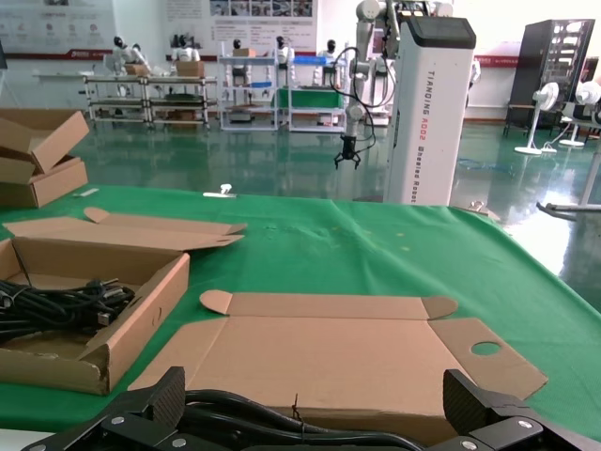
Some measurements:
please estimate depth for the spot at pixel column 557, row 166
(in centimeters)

349.6 centimeters

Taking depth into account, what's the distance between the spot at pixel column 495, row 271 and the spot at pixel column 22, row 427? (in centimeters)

60.3 centimeters

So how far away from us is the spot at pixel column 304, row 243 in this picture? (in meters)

0.630 meters

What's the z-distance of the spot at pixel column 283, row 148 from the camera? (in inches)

144.4 inches

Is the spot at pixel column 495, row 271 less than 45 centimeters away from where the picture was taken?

no

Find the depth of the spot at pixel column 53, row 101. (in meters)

4.417 meters

